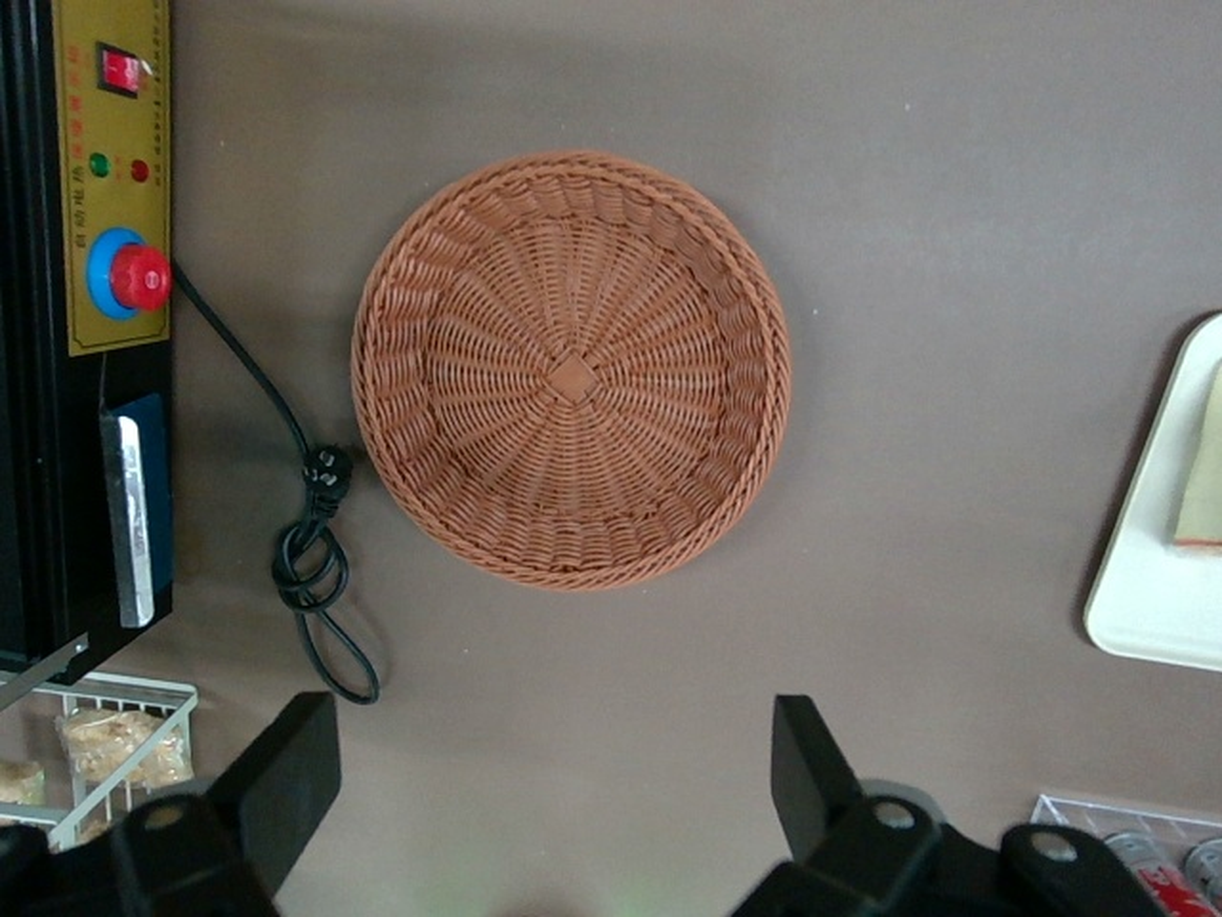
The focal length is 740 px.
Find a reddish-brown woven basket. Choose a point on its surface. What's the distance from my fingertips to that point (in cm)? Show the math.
Where the fingertips would meet: pixel (561, 706), depth ≈ 16.3 cm
Reddish-brown woven basket: pixel (569, 342), depth ≈ 52.1 cm
Ahead = object depth - fingertip depth = 52.1 - 16.3 = 35.8 cm
Right of the fingertips ≈ -2.0 cm
Down from the fingertips ≈ -14.1 cm
Straight-line distance = √(ahead² + right² + down²) = √(35.8² + (-2.0)² + (-14.1)²) = 38.5 cm
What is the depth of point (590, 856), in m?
0.669
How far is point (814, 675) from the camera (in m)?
0.603
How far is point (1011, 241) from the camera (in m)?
0.501
